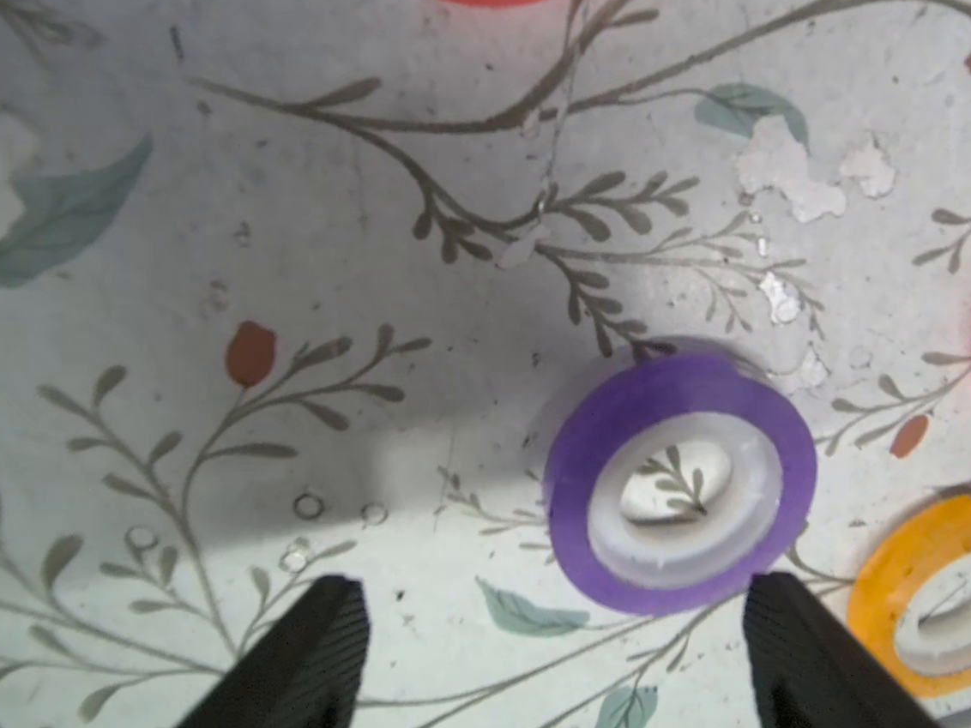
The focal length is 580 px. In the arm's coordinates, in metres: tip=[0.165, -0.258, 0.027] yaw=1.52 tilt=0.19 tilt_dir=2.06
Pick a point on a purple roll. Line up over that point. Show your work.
Purple roll: at (680, 481)
Spot straight below the gripper: (555, 518)
Offset right in the image ≈ 0.026 m
Offset up in the image ≈ 0.003 m
Image right, in the arm's axes = (cos(yaw), sin(yaw)) = (cos(1.52), sin(1.52)) = (0.051, 0.999)
Image up, in the arm's axes = (-sin(yaw), cos(yaw)) = (-0.999, 0.051)
Move = offset right × image right + offset up × image up = 0.026 × (0.051, 0.999) + 0.003 × (-0.999, 0.051) = (-0.002, 0.026) m
Target = tip + move = (0.165, -0.258) + (-0.002, 0.026) = (0.163, -0.232) m
Distance to move = √((-0.002)² + 0.026²) = 0.026 m
Lined up to begin with (within 0.02 m)? 0.026 ≥ 0.02, so no
